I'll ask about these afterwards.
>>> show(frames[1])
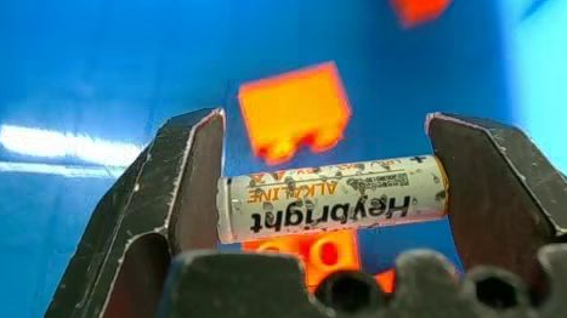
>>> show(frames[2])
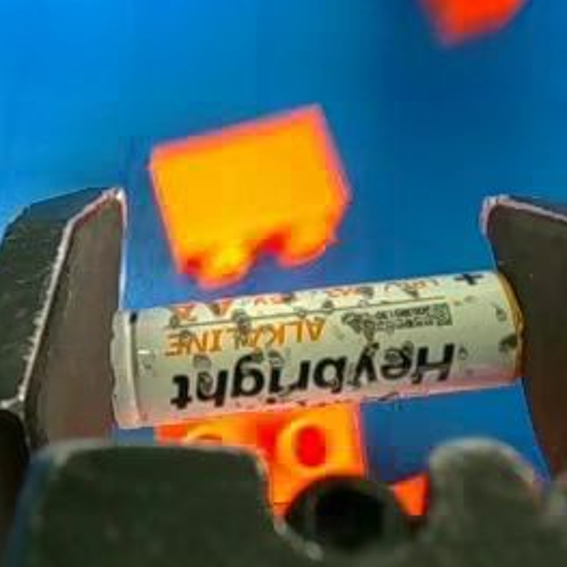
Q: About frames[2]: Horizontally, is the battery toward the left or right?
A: Right
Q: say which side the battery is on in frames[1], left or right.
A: Right
